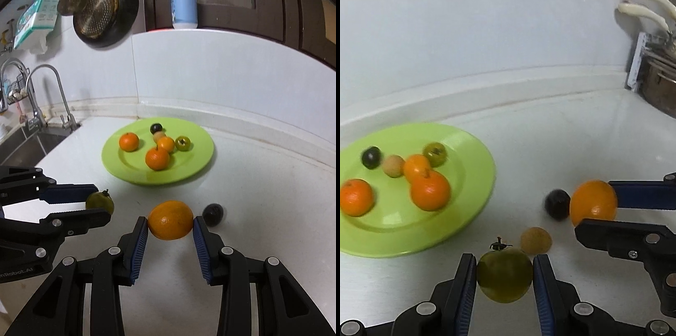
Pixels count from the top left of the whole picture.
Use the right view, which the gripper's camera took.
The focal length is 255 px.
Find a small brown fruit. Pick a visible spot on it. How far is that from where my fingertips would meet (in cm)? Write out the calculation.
Where the fingertips would meet: at (503, 262), depth ≈ 13.1 cm
Small brown fruit: at (536, 240), depth ≈ 21.2 cm
Forward = object depth - fingertip depth = 21.2 - 13.1 = 8.1 cm
Right of the fingertips ≈ 2.7 cm
Down from the fingertips ≈ 0.3 cm
Straight-line distance = √(forward² + right² + down²) = √(8.1² + 2.7² + 0.3²) = 8.5 cm
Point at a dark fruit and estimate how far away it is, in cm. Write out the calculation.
Pixel: (557, 204)
Edge pixels: (555, 220), (557, 188)
Span in the image = √((557 - 555)² + (220 - 188)²) = 32 px
Physical span ≈ 3.2 cm
Depth = focal length · physical span / span in the image = 255 · 3.2 / 32 = 25.5 cm
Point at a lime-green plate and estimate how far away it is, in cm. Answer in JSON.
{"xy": [465, 147], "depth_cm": 31.0}
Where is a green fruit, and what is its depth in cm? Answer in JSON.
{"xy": [504, 275], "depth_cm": 11.4}
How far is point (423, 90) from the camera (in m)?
0.353
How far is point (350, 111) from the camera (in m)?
0.309
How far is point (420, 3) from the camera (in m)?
0.259
